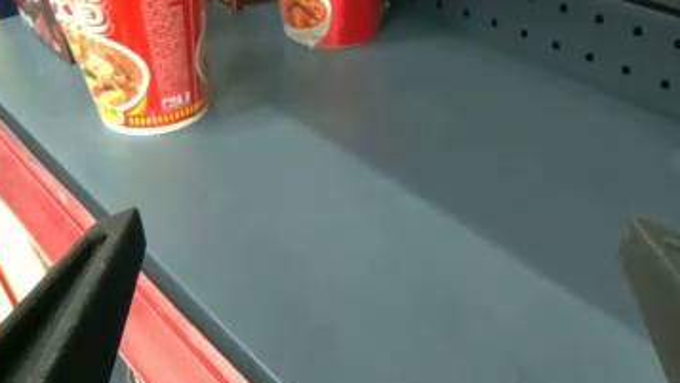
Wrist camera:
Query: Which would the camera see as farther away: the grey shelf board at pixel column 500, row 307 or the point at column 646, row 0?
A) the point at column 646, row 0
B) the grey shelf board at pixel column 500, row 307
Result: A)
